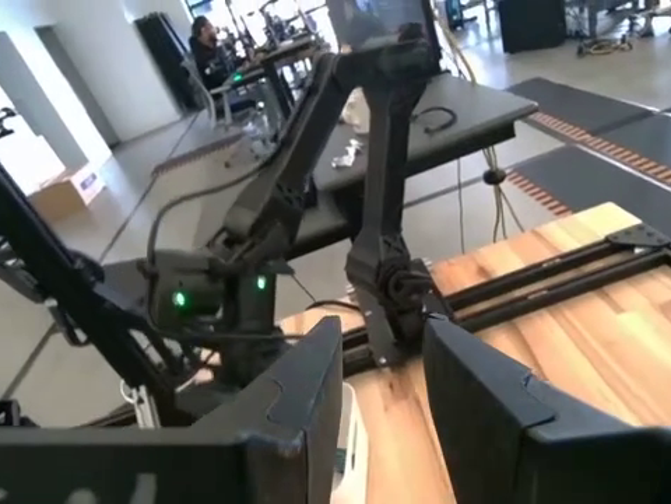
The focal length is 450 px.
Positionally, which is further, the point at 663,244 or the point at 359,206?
the point at 359,206

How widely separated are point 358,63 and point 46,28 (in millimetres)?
5902

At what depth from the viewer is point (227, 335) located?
454 mm

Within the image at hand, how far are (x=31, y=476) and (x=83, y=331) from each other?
1.934 ft

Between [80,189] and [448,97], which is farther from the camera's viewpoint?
[80,189]

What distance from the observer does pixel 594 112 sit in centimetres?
298.3

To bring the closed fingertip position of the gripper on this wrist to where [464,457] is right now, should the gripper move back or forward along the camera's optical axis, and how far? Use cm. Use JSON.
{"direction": "back", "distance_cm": 3.0}

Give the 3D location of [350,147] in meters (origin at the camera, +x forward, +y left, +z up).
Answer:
(0.983, -0.032, 0.226)

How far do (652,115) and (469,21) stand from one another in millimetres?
3294

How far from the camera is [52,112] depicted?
4836mm

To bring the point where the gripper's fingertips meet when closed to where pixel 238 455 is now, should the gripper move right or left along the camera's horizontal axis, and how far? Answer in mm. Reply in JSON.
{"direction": "left", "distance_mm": 20}

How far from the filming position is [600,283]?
2.033 ft

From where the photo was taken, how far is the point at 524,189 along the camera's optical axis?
248.7cm

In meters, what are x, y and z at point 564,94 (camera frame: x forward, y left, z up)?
(3.421, -1.755, 1.207)

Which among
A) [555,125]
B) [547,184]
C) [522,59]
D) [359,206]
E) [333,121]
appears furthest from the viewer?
[522,59]

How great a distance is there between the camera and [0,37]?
446.5 cm

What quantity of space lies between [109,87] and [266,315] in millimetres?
5906

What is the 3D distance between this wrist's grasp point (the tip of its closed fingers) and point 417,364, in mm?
535

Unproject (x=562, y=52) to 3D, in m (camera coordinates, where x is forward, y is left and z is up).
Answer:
(4.245, -2.166, 1.899)

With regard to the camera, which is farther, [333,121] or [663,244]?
[663,244]

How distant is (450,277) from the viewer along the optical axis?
73.7cm

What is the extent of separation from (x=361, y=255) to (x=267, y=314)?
16.6cm

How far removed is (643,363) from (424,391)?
0.255m

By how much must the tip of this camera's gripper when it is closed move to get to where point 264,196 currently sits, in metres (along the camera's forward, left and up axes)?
(0.337, 0.082, 0.073)

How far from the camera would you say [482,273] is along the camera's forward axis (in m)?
0.720

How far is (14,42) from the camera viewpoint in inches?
179.36

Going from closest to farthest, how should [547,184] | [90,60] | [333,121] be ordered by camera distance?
[333,121]
[547,184]
[90,60]
